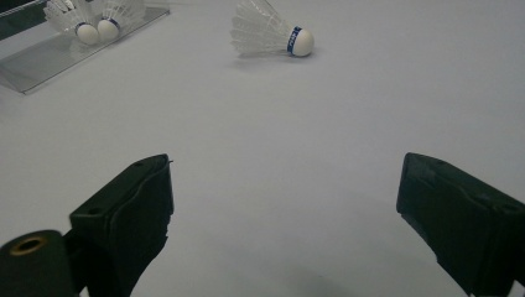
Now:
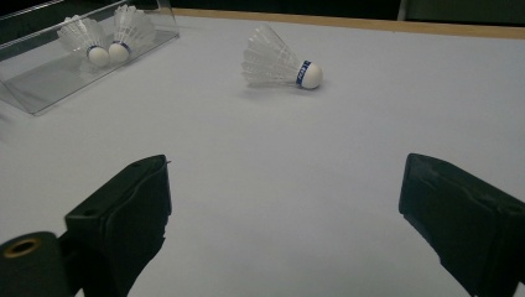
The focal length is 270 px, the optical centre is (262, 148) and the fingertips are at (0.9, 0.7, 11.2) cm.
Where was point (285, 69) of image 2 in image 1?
[275, 37]
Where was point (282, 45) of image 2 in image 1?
[272, 11]
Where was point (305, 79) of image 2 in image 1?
[296, 47]
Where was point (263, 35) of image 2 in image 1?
[251, 1]
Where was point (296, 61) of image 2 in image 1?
[286, 27]
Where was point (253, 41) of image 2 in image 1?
[241, 7]
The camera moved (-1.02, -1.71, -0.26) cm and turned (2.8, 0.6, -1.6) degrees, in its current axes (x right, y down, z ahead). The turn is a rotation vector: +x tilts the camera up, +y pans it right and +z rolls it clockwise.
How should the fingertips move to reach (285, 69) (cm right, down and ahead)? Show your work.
Same point in image 1: (275, 37)
Lens distortion: small, but there's too little parallax to triangulate reliably
Estimated depth ≈ 27.9 cm
Right of the camera = (x - centre x) · depth / focal length = (285 - 262) · 27.9 / 270 = 2.4 cm
Down from the camera = (y - centre y) · depth / focal length = (69 - 148) · 27.9 / 270 = -8.2 cm
Offset = (right, down, depth) - fingertips = (2.4, -8.2, 27.9) - (0.9, 0.7, 11.2) = (1.5, -8.9, 16.7) cm
Is that point where the fingertips would close? no
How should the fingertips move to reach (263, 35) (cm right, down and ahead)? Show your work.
Same point in image 1: (251, 1)
Lens distortion: small
Corrected for the turn = (251, 1) rotated by (-2.8, -0.6, 1.6) degrees = (252, 17)
Parallax in y = 17 - 35 = -18 px
Pixels from centre = 17 - 148 = -131 px
Depth = (focal length · move down - pixels from centre · move ahead) / parallax = (270 · (-1.71) - (-131) · (-0.26)) / (-18) = (-461.7 - 34.06) / (-18) = -495.76 / (-18) = 27.5 cm
Right of the camera = (x - centre x) · depth / focal length = (263 - 262) · 27.5 / 270 = 0.1 cm
Down from the camera = (y - centre y) · depth / focal length = (35 - 148) · 27.5 / 270 = -11.5 cm
Offset = (right, down, depth) - fingertips = (0.1, -11.5, 27.5) - (0.9, 0.7, 11.2) = (-0.8, -12.2, 16.3) cm
Is that point where the fingertips would close? no
